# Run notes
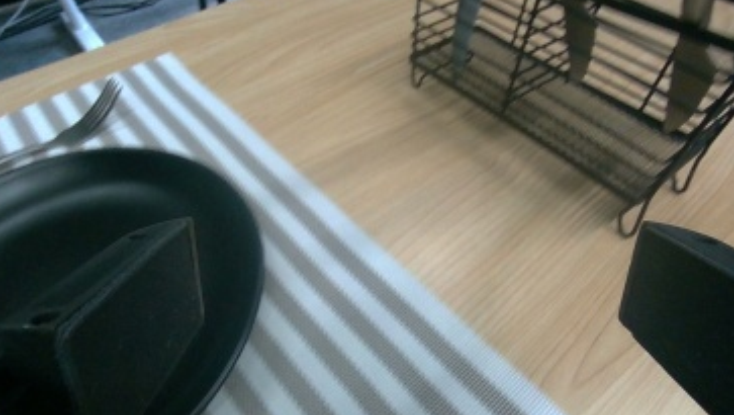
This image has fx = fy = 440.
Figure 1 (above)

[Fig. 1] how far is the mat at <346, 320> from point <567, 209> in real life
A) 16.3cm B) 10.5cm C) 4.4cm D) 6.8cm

A

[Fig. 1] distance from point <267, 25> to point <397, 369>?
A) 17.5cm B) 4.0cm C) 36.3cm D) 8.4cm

C

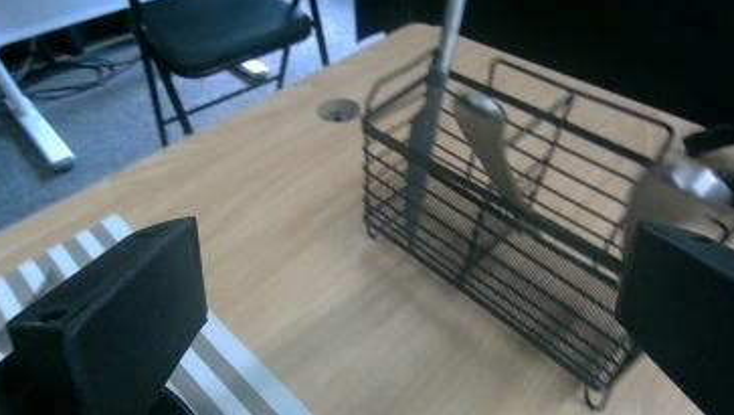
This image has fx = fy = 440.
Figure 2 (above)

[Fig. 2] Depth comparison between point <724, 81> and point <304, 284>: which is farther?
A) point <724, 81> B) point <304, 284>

A

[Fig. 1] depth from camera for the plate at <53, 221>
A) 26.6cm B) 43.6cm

A

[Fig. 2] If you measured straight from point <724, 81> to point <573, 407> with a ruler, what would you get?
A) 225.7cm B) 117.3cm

B

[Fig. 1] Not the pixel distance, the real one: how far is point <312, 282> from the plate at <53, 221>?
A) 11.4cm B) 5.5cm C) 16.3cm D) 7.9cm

C

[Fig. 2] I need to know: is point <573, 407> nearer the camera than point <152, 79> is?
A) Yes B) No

A

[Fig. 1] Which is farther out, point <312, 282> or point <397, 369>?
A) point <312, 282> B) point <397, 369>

A

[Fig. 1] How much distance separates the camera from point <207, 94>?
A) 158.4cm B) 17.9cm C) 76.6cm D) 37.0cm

D

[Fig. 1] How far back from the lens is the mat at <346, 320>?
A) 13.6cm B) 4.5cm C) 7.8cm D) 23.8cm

D

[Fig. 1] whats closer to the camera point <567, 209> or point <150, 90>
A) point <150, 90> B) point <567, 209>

B

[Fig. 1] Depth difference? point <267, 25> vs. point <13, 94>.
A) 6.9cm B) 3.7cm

A

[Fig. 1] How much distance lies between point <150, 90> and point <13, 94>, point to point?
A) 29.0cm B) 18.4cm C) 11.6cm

C

